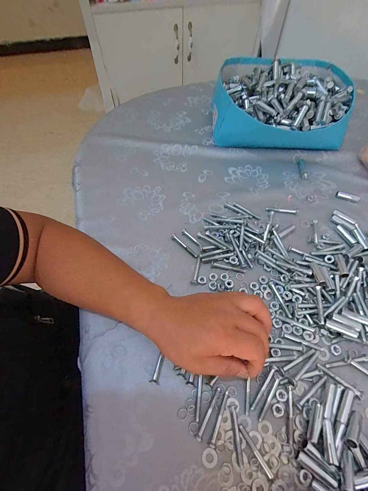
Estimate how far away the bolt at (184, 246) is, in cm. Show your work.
Opposite edges: (172, 235), (197, 257)
Physical size ≈ 5.6 cm
Apparent size = √((197 − 172)² + (257 − 235)²) = 33 px
Focal length ≈ 230 px
Depth = focal length × physical size / apparent size = 230 × 5.6 / 33 = 39.0 cm
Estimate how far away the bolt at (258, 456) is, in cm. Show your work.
Opposite edges: (239, 424), (273, 480)
Physical size ≈ 7.1 cm
Apparent size = √((273 − 239)² + (480 − 424)²) = 66 px
Depth = focal length × physical size / apparent size = 230 × 7.1 / 66 = 24.7 cm
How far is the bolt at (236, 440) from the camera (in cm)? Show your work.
Opposite edges: (231, 405), (241, 468)
Physical size ≈ 7.1 cm
Apparent size = √((241 − 231)² + (468 − 405)²) = 64 px
Depth = focal length × physical size / apparent size = 230 × 7.1 / 64 = 25.5 cm
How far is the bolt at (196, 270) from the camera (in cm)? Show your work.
Opposite edges: (198, 256), (193, 285)
Physical size ≈ 4.6 cm
Apparent size = √((198 − 193)² + (285 − 256)²) = 29 px
Depth = focal length × physical size / apparent size = 230 × 4.6 / 29 = 36.5 cm
